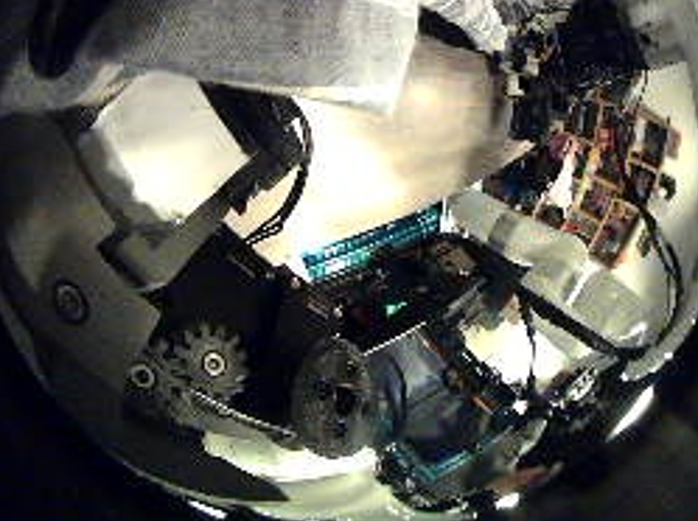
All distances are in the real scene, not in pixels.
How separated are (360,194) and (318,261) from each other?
0.214 meters

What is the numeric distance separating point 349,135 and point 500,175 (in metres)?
2.278

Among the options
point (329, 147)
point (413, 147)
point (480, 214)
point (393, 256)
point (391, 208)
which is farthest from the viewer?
point (393, 256)

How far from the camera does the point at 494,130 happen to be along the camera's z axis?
0.254m

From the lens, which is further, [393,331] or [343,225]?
[393,331]

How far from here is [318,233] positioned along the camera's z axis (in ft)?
0.812

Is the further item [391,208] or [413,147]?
[391,208]

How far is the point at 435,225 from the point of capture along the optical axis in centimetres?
50.0

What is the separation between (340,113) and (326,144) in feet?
0.105

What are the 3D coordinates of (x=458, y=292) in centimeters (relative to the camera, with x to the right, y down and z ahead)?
(22.6, 8.4, 45.0)

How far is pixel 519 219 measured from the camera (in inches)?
13.64

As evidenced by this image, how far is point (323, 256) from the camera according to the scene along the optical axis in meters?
0.416

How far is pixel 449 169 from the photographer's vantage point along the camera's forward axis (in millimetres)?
265

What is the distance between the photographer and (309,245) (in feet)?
0.840

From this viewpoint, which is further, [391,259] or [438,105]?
[391,259]

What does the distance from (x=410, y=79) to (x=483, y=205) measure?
340mm

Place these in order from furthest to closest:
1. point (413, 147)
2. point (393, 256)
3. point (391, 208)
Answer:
point (393, 256) > point (391, 208) > point (413, 147)

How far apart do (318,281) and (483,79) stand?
46.2 cm

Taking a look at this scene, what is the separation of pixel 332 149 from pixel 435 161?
0.148 m

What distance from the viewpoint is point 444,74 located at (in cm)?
15.7

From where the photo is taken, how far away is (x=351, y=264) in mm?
464

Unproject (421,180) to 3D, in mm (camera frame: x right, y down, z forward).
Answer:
(96, -97, 255)

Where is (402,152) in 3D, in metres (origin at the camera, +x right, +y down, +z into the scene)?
(0.061, -0.116, 0.212)
